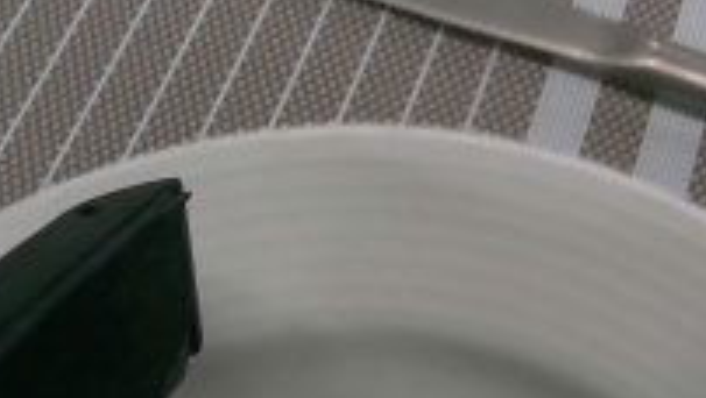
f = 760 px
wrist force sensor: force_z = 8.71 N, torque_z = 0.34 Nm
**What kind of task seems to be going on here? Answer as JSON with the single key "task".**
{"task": "handling tableware"}

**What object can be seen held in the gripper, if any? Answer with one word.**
Nothing

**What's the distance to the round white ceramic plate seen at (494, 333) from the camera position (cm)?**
Roughly 11.3cm

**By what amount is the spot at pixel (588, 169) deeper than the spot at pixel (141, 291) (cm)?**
Roughly 2.6cm

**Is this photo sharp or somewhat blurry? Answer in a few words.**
Somewhat blurry

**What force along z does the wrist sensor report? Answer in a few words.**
8.71 N

